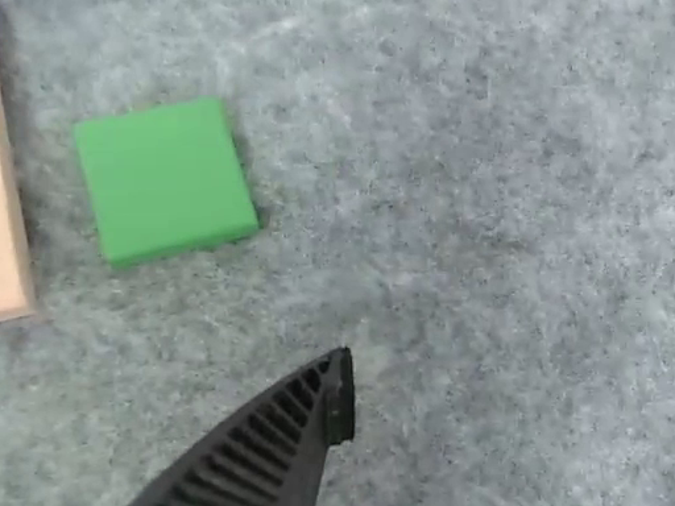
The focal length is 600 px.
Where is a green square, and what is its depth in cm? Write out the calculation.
Pixel: (165, 179)
Edge pixels: (90, 196), (239, 163)
Size in pixels = √((239 - 90)² + (196 - 163)²) = 153 px
Actual size ≈ 3.5 cm
Depth = focal length · actual size / size in pixels = 600 · 3.5 / 153 = 13.7 cm
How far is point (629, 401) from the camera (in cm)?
16.8
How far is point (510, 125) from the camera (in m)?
0.179
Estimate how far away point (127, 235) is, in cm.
14.1
